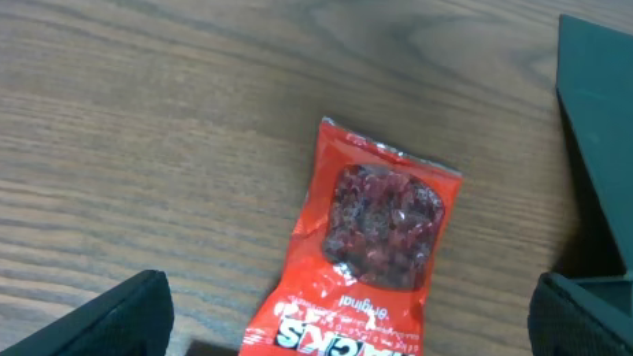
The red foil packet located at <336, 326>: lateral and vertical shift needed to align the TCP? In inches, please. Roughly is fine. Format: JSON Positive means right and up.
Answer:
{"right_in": 0, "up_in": -6}
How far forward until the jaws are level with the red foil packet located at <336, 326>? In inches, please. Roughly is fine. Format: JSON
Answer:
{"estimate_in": 5}
